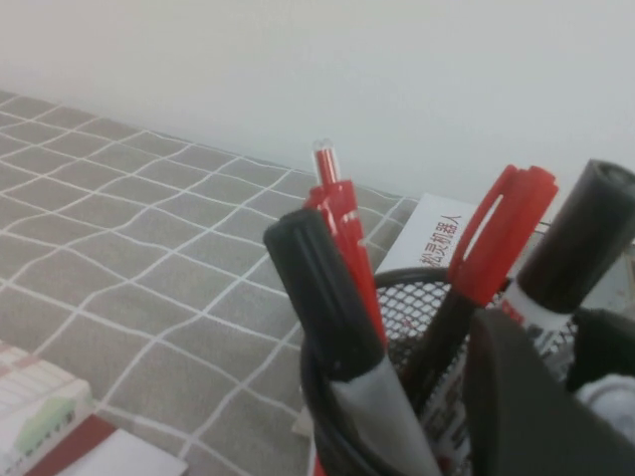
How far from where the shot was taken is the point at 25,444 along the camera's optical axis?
0.675ft

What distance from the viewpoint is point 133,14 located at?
1.539ft

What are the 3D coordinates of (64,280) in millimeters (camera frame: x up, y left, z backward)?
(-22, 127, -306)

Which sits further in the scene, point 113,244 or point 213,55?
point 213,55

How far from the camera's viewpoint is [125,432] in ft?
0.746

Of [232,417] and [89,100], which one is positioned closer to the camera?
[232,417]

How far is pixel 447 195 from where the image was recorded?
43.8 cm

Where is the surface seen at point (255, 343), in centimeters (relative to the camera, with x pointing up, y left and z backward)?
(-4.8, 2.8, -27.5)

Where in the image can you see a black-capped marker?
[583,238]

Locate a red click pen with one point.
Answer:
[342,223]

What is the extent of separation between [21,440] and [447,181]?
31.6 centimetres

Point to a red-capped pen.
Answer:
[498, 223]

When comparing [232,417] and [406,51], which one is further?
[406,51]

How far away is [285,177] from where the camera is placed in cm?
44.5

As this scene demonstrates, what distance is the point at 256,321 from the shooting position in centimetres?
28.9

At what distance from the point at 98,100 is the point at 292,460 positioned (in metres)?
0.403

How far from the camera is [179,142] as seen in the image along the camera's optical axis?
48.6 centimetres

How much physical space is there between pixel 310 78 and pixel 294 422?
0.888 ft

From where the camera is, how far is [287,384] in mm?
255

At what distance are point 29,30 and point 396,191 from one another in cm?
34.2
